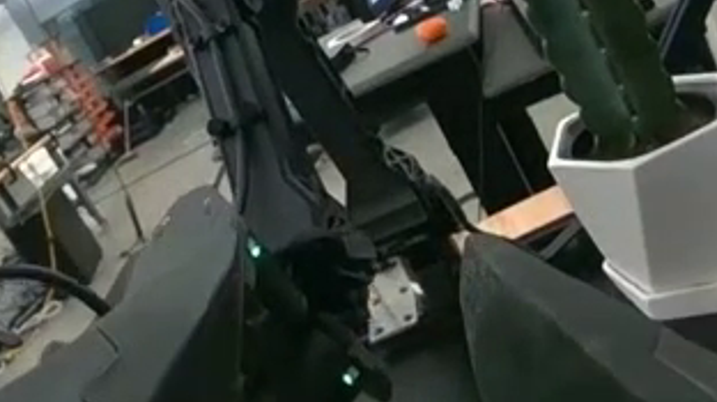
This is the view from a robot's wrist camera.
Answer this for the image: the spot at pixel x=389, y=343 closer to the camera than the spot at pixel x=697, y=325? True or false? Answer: False.
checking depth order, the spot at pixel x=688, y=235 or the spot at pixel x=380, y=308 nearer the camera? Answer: The spot at pixel x=688, y=235.
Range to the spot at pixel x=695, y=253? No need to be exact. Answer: 553 mm.
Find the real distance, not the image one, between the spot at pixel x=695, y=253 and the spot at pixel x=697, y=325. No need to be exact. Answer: 53 mm.
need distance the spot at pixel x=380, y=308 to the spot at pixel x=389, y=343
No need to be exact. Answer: 44 mm.
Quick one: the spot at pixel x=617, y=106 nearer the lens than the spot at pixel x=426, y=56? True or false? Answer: True.
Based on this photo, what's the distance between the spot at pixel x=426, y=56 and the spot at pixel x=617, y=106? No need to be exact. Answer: 553 mm.
